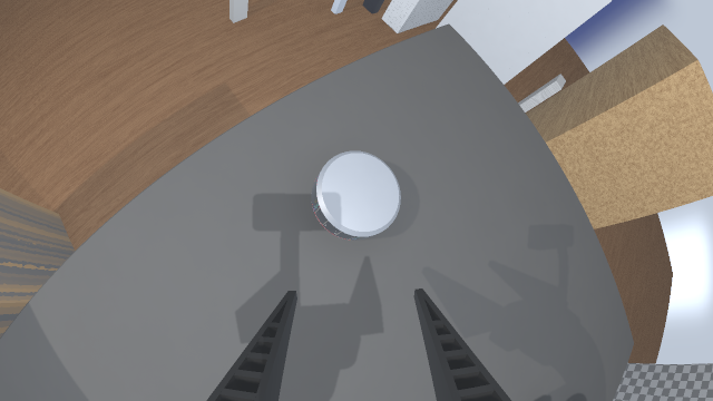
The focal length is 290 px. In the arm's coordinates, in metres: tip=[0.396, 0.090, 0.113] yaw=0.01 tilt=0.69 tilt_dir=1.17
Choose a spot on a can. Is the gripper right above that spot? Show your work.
Can: at (355, 195)
Where the gripper would land, going straight down: (311, 285)
Gap right in the image ≈ 0.034 m
Gap up in the image ≈ 0.084 m
Image right, in the arm's axes = (cos(yaw), sin(yaw)) = (cos(0.01), sin(0.01)) = (1.000, 0.010)
Image up, in the arm's axes = (-sin(yaw), cos(yaw)) = (-0.010, 1.000)
Move = gap right · image right + gap up · image up = 0.034 · (1.000, 0.010) + 0.084 · (-0.010, 1.000) = (0.033, 0.084) m
New position = tip + move = (0.396, 0.090) + (0.033, 0.084) = (0.429, 0.174) m
Distance to move = √(0.033² + 0.084²) = 0.090 m
Lined up (within 0.02 m)? 0.090 ≥ 0.02, so no
